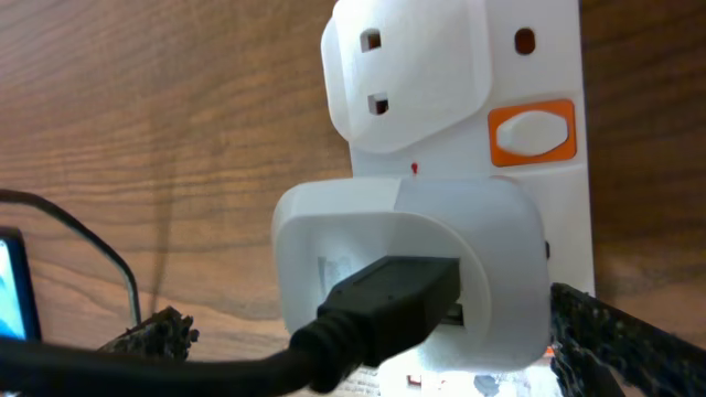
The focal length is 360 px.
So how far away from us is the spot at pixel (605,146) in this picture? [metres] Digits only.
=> 0.106
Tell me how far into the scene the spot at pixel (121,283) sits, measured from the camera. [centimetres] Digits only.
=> 23.0
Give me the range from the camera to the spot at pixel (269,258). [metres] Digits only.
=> 0.172
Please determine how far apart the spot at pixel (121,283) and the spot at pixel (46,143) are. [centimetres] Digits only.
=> 11.1
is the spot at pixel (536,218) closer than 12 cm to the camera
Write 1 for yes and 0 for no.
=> 1
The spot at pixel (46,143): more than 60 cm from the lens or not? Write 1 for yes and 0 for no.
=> 0
